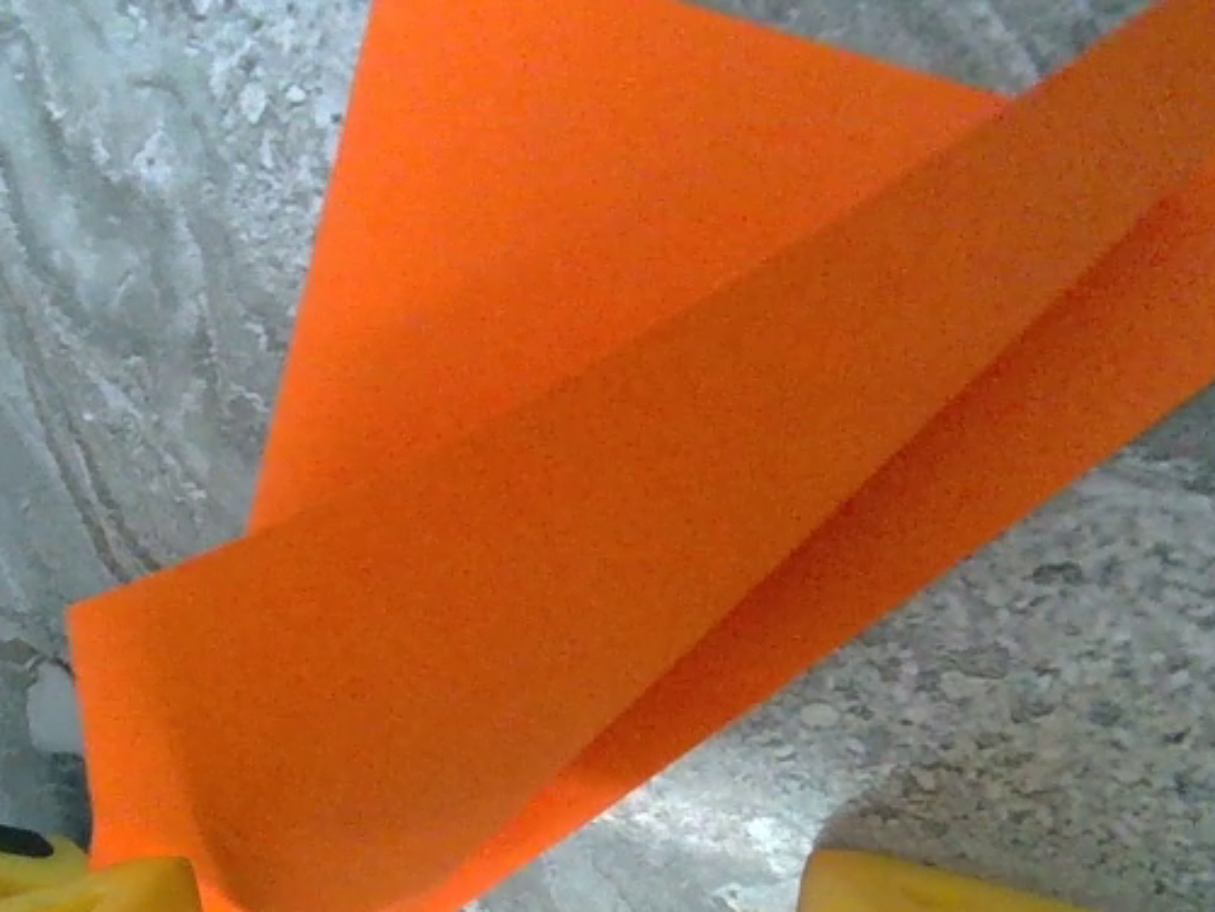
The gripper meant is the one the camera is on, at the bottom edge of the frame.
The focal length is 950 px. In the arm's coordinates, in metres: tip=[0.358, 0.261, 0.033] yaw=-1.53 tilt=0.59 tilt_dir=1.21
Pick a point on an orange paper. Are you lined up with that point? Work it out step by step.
Orange paper: at (709, 321)
Going straight down, the gripper lands at: (555, 847)
Offset right in the image ≈ 0.022 m
Offset up in the image ≈ 0.055 m
Image right, in the arm's axes = (cos(yaw), sin(yaw)) = (cos(-1.53), sin(-1.53)) = (0.041, -0.999)
Image up, in the arm's axes = (-sin(yaw), cos(yaw)) = (0.999, 0.041)
Move = offset right × image right + offset up × image up = 0.022 × (0.041, -0.999) + 0.055 × (0.999, 0.041) = (0.056, -0.020) m
New position = tip + move = (0.358, 0.261) + (0.056, -0.020) = (0.414, 0.241) m
Distance to move = √(0.056² + (-0.020)²) = 0.059 m
Lined up (within 0.02 m)? 0.059 ≥ 0.02, so no
